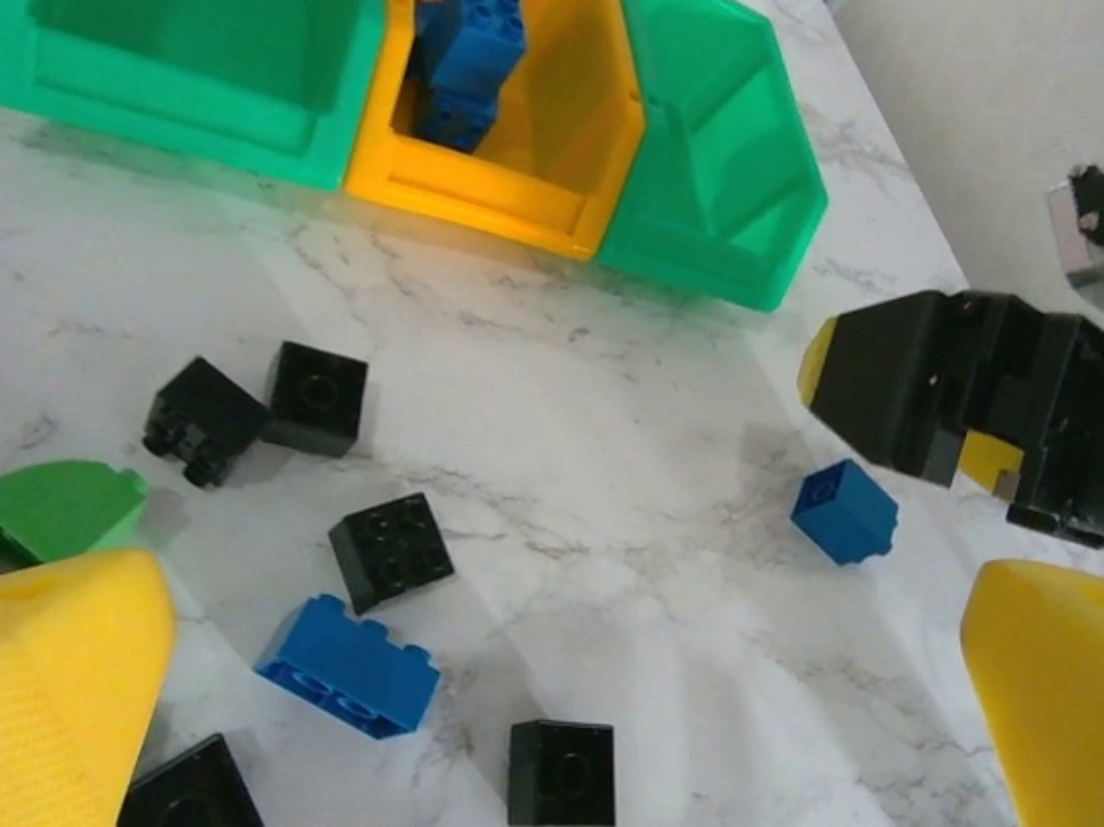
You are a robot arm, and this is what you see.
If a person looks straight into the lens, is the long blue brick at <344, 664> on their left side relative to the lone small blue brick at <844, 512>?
no
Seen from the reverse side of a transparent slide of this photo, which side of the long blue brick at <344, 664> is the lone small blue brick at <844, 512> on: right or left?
left
